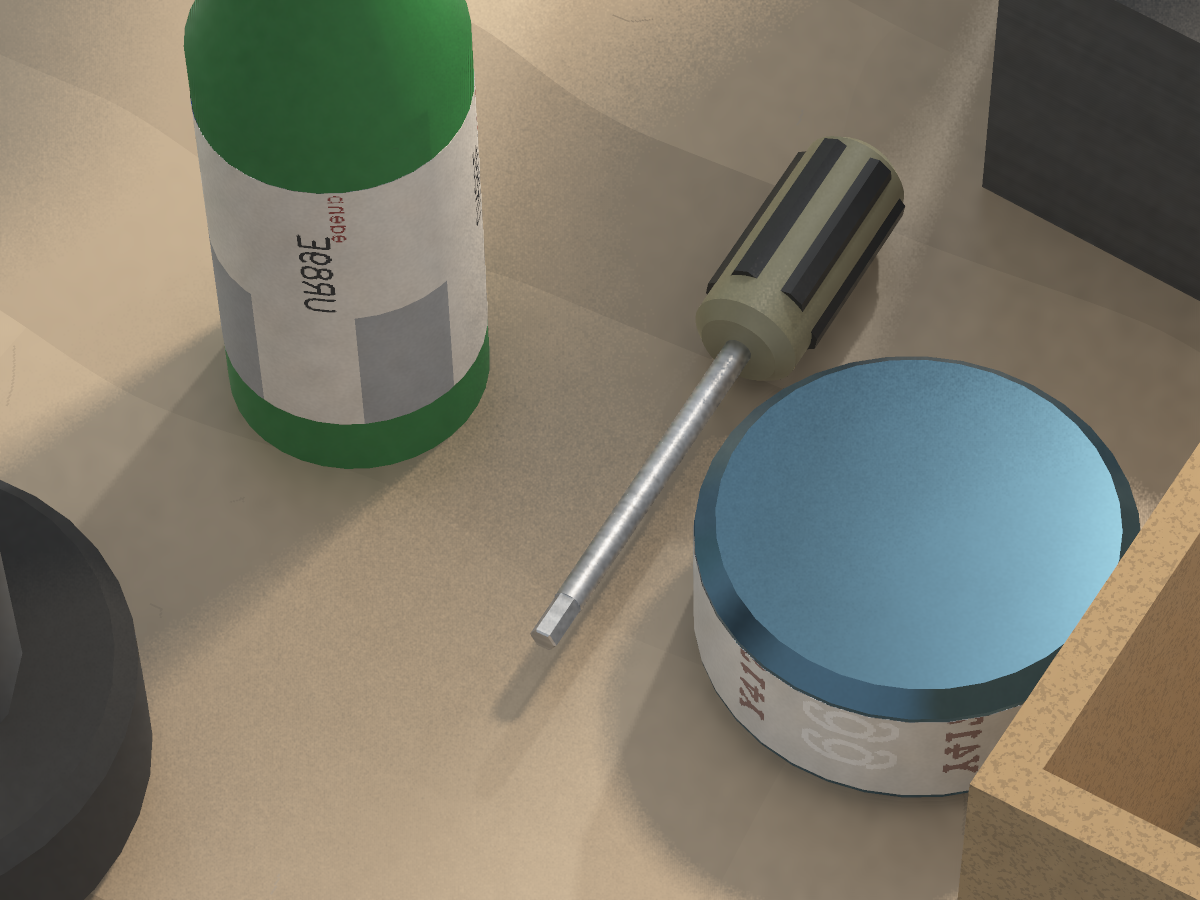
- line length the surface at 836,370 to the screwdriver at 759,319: 3cm
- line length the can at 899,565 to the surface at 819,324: 8cm
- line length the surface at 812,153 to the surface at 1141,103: 7cm
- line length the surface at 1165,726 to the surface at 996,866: 7cm
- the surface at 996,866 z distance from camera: 69cm
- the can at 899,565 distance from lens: 80cm
